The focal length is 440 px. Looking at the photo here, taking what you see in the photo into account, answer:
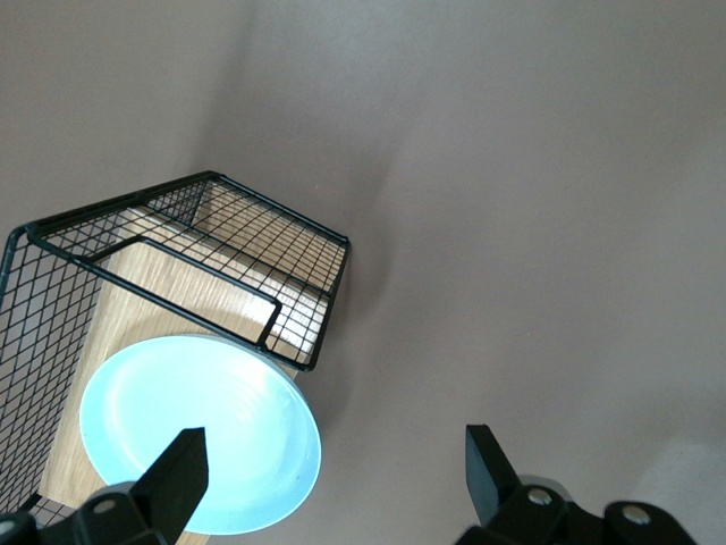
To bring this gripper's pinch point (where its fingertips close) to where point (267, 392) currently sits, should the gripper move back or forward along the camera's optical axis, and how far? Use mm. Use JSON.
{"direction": "forward", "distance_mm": 166}

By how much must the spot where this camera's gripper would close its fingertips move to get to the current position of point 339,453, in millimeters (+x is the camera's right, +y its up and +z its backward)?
(-22, -167, -391)

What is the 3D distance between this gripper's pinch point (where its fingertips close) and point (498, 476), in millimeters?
67

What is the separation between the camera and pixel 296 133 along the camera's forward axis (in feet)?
1.379

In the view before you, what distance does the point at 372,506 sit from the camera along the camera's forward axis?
584 millimetres

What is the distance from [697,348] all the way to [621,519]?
0.496 m

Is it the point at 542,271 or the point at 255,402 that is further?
the point at 542,271

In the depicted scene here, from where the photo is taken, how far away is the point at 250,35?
392 millimetres

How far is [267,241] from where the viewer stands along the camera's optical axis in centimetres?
35.0

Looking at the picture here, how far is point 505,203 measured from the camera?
1.426ft

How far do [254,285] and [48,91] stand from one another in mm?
321

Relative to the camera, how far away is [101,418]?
1.115 ft

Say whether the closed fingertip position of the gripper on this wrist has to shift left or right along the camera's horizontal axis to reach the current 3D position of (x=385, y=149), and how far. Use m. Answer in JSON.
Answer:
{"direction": "right", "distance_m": 0.029}

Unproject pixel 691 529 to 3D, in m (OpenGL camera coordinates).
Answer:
(0.423, -0.331, -0.567)

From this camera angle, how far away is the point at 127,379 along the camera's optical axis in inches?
13.14

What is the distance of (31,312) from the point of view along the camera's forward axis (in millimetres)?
489

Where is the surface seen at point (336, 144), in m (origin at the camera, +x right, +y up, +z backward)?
(-0.028, 0.125, -0.423)

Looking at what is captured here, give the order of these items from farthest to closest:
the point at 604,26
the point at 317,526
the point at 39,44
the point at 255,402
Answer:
the point at 317,526, the point at 39,44, the point at 604,26, the point at 255,402

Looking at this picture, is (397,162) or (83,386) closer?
(83,386)

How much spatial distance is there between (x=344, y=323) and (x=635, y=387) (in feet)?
1.128

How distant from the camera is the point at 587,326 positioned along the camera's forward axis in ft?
1.565

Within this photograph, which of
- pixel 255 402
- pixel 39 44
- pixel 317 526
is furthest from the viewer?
pixel 317 526

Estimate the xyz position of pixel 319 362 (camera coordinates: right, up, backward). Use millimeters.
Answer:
(-54, -102, -509)

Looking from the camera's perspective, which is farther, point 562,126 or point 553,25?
point 562,126

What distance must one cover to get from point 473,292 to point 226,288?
0.885 ft

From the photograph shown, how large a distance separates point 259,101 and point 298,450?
0.313m

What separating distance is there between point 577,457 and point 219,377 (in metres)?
0.453
